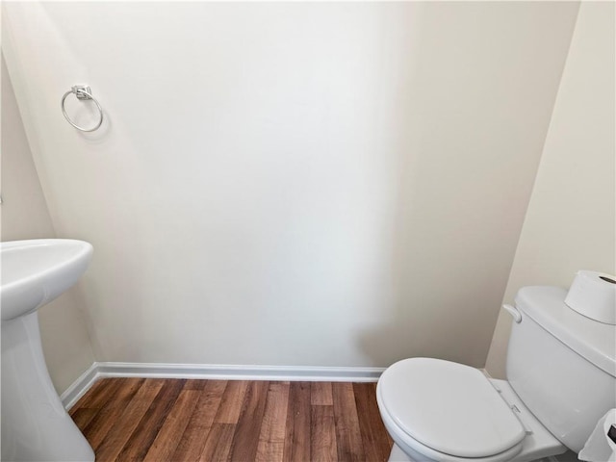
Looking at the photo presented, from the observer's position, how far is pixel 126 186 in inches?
46.8

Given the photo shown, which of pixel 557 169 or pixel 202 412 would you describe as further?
pixel 202 412

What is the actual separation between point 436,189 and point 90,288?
168cm

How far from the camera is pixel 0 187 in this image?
105cm

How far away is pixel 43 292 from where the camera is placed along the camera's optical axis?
78 cm

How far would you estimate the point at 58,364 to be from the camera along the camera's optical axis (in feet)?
4.21

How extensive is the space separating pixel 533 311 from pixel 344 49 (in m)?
1.12

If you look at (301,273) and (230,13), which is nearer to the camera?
(230,13)

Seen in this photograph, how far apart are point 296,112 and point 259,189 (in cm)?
35

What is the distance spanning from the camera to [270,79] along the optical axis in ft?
3.50

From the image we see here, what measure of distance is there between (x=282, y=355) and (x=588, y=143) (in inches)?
60.9

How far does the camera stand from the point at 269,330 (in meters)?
1.41

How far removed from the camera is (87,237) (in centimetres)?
127

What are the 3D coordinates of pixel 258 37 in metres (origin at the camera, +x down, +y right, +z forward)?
(-0.73, -0.19, 1.03)

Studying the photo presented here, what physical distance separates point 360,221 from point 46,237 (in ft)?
4.57

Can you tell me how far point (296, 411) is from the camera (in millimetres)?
1319

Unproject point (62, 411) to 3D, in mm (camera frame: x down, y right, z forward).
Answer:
(672, -915, 1023)

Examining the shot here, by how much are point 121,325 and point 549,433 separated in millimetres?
1789

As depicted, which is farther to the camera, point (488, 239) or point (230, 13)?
point (488, 239)

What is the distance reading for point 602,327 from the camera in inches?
30.1

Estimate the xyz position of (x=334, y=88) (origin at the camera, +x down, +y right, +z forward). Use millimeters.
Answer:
(-558, 103, 1074)
